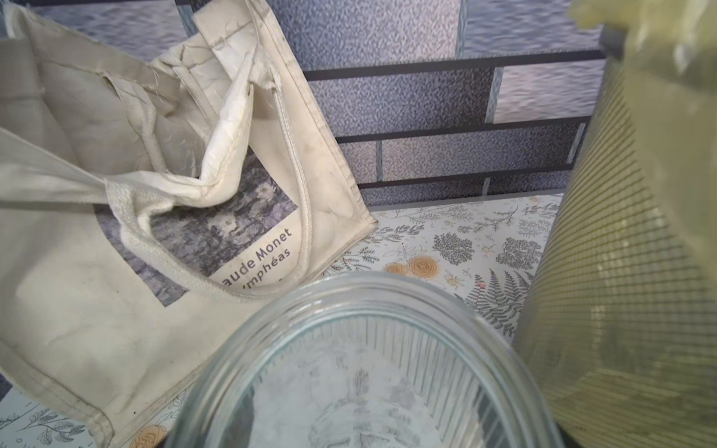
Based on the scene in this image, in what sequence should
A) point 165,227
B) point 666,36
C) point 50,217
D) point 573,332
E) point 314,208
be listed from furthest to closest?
point 314,208, point 165,227, point 50,217, point 573,332, point 666,36

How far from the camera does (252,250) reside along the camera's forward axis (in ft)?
0.987

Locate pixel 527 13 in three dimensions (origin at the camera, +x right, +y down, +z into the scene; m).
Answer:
(0.230, -0.270, 0.367)

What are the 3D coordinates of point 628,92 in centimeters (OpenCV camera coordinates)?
(8.3, -3.8, 8.2)

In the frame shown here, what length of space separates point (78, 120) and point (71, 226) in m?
0.079

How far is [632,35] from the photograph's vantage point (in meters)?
0.082

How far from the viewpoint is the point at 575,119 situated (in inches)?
18.08

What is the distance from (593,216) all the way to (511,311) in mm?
225

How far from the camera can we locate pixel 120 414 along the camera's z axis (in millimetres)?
254

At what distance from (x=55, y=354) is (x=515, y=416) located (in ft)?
0.994

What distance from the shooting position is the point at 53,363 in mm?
208

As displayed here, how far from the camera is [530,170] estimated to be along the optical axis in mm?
508

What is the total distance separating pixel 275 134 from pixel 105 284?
8.26 inches

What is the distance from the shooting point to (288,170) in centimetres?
34.9

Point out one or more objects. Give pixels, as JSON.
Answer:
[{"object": "jar", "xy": [361, 380]}]

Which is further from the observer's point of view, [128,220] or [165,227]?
[165,227]

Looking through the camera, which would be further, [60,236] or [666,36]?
[60,236]

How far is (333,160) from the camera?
36.9 centimetres
